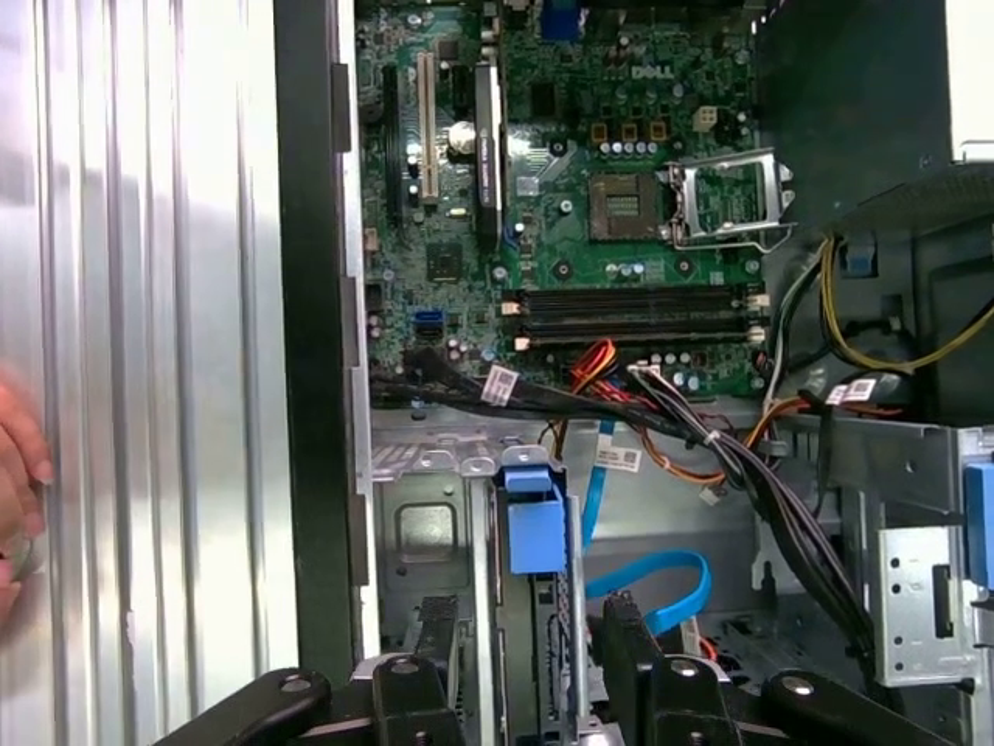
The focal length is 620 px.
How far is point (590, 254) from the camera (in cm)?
37.5
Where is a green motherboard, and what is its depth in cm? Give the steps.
Position in the image: (623, 100)
Endpoints: (558, 40), (563, 377)
Apparent span = √((563 - 558)² + (377 - 40)²) = 337 px
Physical span ≈ 20.6 cm
Depth = focal length · physical span / apparent span = 620 · 20.6 / 337 = 37.9 cm
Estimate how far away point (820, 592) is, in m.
0.268
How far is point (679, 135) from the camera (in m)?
0.378
